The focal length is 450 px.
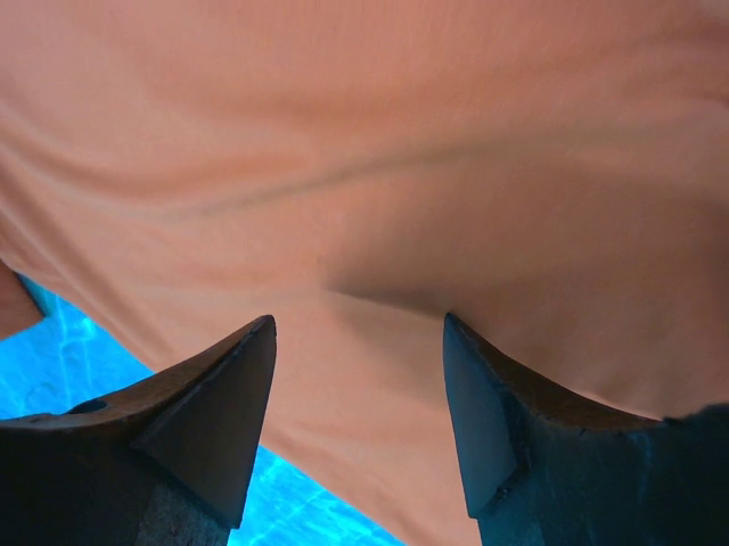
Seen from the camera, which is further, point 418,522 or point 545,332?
point 418,522

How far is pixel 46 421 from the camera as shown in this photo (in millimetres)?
64

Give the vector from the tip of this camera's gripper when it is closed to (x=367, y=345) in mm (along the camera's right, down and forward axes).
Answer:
(3, 10, 21)

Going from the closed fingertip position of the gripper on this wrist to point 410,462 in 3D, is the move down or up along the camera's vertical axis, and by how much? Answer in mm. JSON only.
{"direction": "down", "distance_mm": 64}

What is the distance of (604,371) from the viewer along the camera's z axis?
127 mm

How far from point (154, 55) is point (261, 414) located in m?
0.12

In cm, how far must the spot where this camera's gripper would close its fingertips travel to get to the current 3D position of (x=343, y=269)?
2.1

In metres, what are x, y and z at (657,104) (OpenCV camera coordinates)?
(0.060, -0.035, 0.093)

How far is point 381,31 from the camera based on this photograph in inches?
4.41

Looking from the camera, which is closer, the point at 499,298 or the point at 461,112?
the point at 461,112

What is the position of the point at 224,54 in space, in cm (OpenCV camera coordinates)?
(-4.6, -6.7, 13.6)

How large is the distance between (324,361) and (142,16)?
0.14m

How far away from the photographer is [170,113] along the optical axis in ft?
0.53

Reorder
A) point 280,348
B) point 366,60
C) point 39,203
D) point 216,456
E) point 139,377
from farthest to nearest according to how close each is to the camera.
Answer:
point 139,377 > point 39,203 > point 280,348 > point 366,60 > point 216,456

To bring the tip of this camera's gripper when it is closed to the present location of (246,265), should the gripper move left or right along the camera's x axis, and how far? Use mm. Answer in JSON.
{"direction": "left", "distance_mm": 46}

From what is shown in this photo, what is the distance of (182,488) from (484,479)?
0.193 feet

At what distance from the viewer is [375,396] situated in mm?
181

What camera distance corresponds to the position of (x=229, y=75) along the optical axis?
0.459 feet

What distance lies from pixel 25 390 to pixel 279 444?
355 millimetres

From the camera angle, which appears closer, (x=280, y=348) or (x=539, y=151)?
(x=539, y=151)

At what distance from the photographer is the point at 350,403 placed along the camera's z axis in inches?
7.47

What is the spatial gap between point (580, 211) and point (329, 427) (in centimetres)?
14.6

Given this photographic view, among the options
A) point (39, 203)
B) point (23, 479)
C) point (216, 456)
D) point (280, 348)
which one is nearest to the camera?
point (23, 479)

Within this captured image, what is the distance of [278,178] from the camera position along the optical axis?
0.15 m

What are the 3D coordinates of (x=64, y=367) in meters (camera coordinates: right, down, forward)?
(-0.243, 0.077, 0.349)

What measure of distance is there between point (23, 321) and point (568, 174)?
35.9 cm

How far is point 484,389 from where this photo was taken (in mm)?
91
